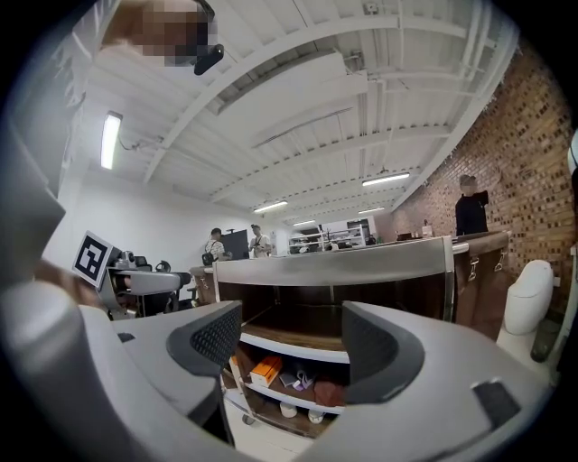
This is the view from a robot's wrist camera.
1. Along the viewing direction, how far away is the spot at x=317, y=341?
15.6 inches.
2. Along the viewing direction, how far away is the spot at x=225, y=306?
3.1 inches.
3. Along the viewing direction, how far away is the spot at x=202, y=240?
130.1 inches.
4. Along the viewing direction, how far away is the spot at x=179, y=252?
106.2 inches.
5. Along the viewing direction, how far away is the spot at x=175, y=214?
107.1 inches.
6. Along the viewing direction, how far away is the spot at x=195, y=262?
119.3 inches.
